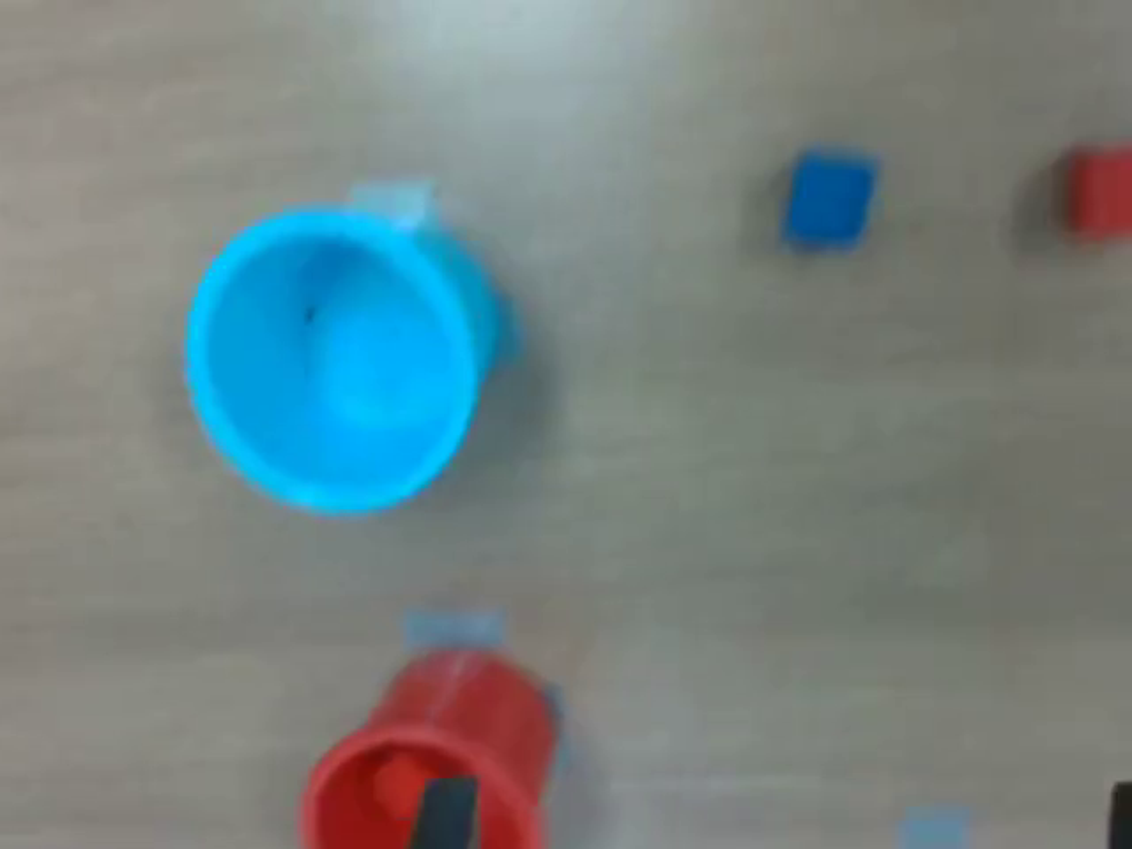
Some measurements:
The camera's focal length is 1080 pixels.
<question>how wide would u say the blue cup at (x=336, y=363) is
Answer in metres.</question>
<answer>About 0.100m, judging by the image.</answer>
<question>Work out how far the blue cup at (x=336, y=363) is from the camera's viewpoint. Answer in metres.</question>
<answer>It's 0.429m away.</answer>
